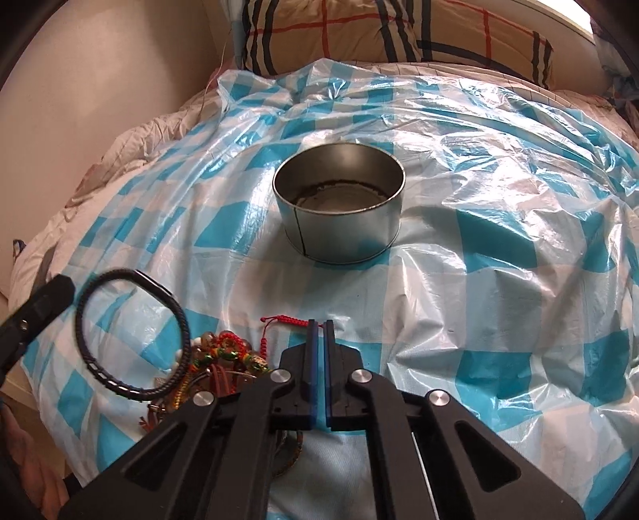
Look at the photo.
3D dist the point at [413, 421] to the crinkled blue-and-white checked plastic sheet located at [499, 248] (cm) = 13.7
the crinkled blue-and-white checked plastic sheet located at [499, 248] camera range (cm) = 13.9
the round metal tin located at [340, 228] depth value (cm) = 15.3
distance the round metal tin located at [340, 228] to the point at [215, 123] (cm) = 47.8
camera depth of the point at [161, 171] (cm) = 31.8
